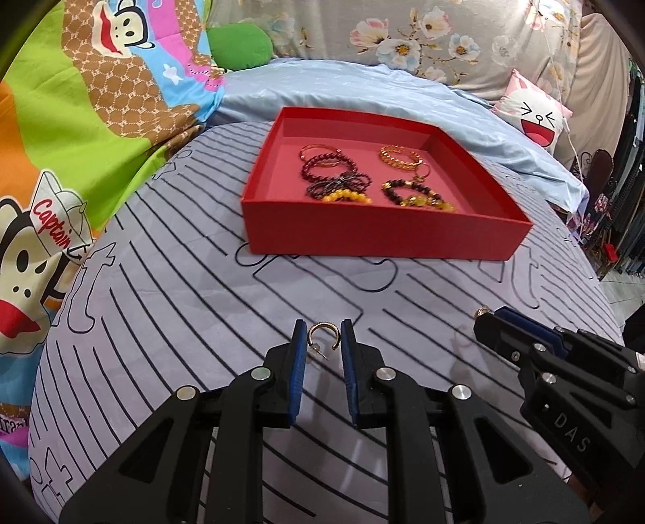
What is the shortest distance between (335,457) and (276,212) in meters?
0.144

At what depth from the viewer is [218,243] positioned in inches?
7.27

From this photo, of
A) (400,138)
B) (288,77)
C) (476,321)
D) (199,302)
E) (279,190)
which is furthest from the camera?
(288,77)

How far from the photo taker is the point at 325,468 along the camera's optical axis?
0.094m

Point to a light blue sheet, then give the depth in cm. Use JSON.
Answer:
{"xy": [363, 89], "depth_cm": 51.3}

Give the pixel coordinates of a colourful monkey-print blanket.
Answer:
(81,121)

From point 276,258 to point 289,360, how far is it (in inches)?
4.07

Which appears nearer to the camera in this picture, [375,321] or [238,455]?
[238,455]

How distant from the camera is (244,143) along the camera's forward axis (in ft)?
1.025

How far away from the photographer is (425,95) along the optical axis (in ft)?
2.121

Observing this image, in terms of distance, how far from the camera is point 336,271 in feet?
0.577

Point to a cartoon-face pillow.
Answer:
[532, 117]

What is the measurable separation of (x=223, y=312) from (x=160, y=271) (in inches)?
2.64

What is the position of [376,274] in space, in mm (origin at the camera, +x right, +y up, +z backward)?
(39, -9, -178)

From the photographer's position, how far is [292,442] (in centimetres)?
10.2

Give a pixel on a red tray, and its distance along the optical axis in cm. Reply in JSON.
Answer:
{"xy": [387, 236], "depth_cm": 16.8}

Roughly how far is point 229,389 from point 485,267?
21.9cm

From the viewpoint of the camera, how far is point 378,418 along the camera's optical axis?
65mm

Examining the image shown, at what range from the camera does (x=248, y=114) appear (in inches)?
17.04

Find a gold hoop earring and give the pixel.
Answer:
(323, 337)

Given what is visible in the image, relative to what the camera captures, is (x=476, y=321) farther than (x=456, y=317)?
No

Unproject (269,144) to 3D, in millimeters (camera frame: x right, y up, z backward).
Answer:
(-52, 114, -217)
